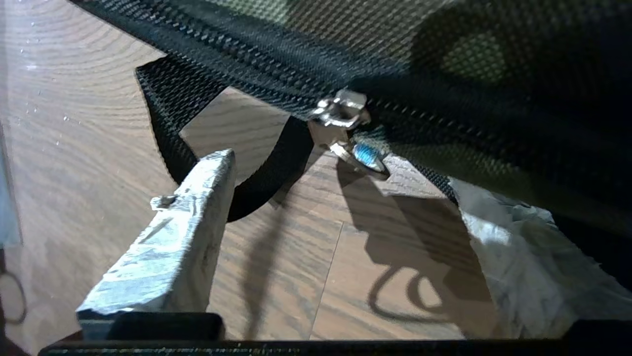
Input: Which of the two, the spot at pixel (340, 169) or the spot at pixel (71, 270), is further from the camera? Reply in plain English.
Output: For the spot at pixel (340, 169) versus the spot at pixel (71, 270), the deeper object is the spot at pixel (71, 270).
Input: So how far is the spot at pixel (454, 313) from the spot at pixel (24, 161)? Reply in plain English.
Output: The spot at pixel (454, 313) and the spot at pixel (24, 161) are 511 millimeters apart.
Input: Give the depth of the spot at pixel (382, 198) relative to the camera. Reply in plain English.
Output: From the lens, the spot at pixel (382, 198) is about 222 millimeters away.
